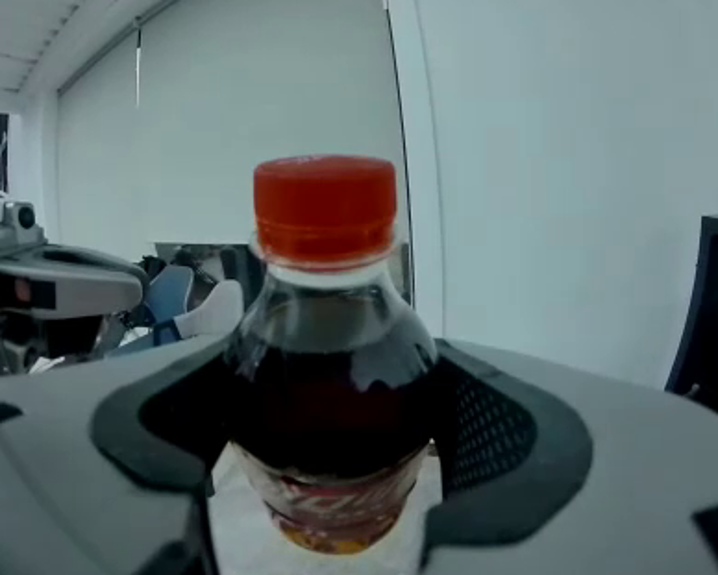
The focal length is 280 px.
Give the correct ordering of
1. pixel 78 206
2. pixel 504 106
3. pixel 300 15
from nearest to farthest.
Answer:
1. pixel 504 106
2. pixel 300 15
3. pixel 78 206

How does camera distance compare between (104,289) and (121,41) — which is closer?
(104,289)

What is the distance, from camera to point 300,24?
0.910 metres

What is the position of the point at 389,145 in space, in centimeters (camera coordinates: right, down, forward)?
(13.4, -57.8, 104.3)

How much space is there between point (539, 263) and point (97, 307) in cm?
103.7

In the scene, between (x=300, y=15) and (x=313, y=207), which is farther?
(x=300, y=15)

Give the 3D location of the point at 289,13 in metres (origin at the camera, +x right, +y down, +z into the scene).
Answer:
(-0.326, -1.288, 0.895)

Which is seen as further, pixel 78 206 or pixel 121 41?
pixel 78 206

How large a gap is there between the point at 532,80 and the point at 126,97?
2475 mm

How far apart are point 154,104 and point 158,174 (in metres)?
0.482

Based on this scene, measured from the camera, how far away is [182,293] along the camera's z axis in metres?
1.437

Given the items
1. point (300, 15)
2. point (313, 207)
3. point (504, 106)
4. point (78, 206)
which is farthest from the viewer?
point (78, 206)

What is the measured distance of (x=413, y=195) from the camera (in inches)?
34.71

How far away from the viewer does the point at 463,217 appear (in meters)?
0.863

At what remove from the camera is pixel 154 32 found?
1.084 m

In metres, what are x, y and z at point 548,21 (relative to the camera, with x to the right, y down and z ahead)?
(0.652, -0.798, 0.542)

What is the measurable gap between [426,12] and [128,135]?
207.8cm

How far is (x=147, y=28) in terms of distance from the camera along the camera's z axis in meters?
1.085

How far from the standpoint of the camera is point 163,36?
42.56 inches

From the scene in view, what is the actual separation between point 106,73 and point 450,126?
270.1cm

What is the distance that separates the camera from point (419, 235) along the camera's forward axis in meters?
0.926

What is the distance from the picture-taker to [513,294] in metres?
0.908

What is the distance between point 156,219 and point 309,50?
1463mm
